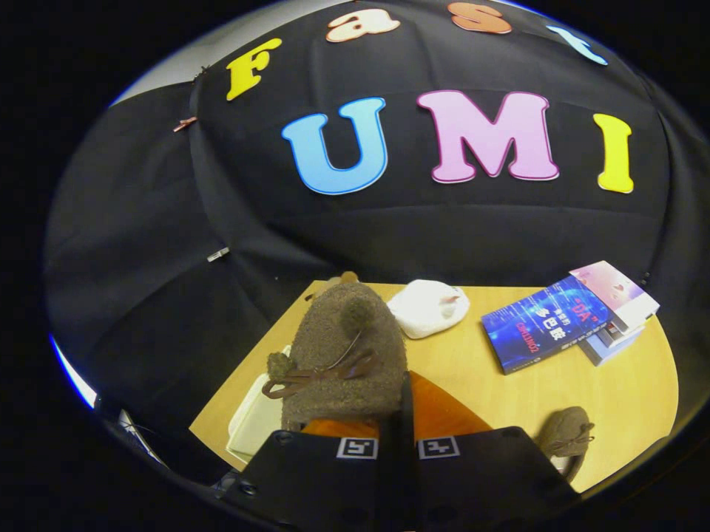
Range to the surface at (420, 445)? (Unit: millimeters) 59 millimeters.
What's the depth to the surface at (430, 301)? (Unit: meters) 0.495 meters.
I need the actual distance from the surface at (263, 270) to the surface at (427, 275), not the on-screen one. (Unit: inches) 27.8 inches.
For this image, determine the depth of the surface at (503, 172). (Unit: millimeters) 508 millimeters.
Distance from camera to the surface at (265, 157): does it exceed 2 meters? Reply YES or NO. NO.
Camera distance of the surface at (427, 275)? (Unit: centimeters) 77.6 centimeters.
